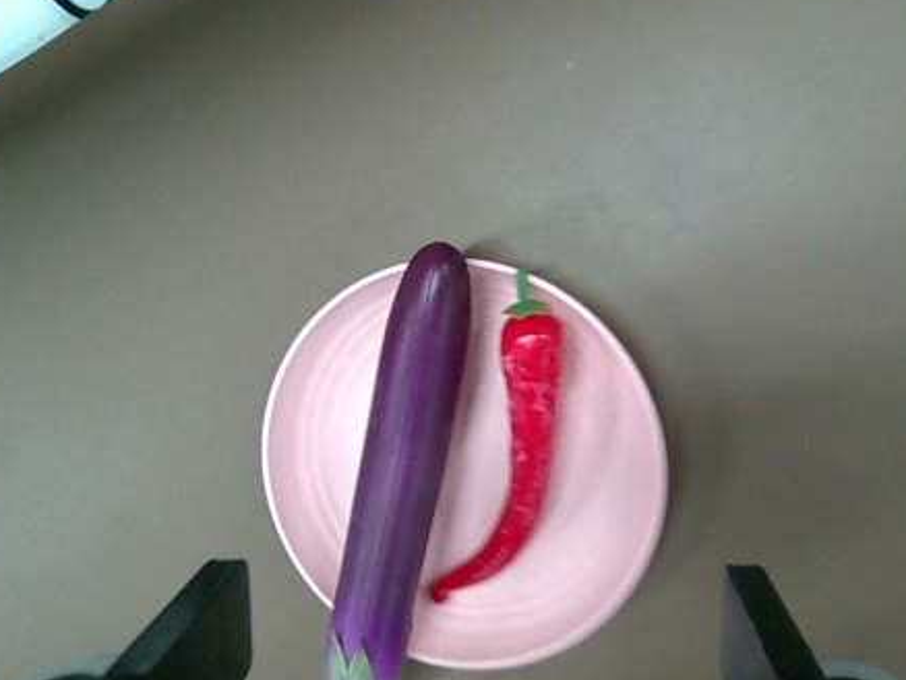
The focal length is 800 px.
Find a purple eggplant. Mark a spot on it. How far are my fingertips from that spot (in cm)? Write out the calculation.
Where the fingertips would meet: at (489, 580), depth ≈ 16.4 cm
Purple eggplant: at (402, 464), depth ≈ 34.6 cm
Ahead = object depth - fingertip depth = 34.6 - 16.4 = 18.2 cm
Right of the fingertips ≈ -4.9 cm
Down from the fingertips ≈ 1.8 cm
Straight-line distance = √(ahead² + right² + down²) = √(18.2² + (-4.9)² + 1.8²) = 18.9 cm
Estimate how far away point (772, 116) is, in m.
0.37
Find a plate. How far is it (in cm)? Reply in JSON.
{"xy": [596, 391], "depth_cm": 37.6}
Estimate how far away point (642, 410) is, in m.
0.36
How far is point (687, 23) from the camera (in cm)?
37.1
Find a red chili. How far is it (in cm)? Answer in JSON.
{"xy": [524, 455], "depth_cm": 36.3}
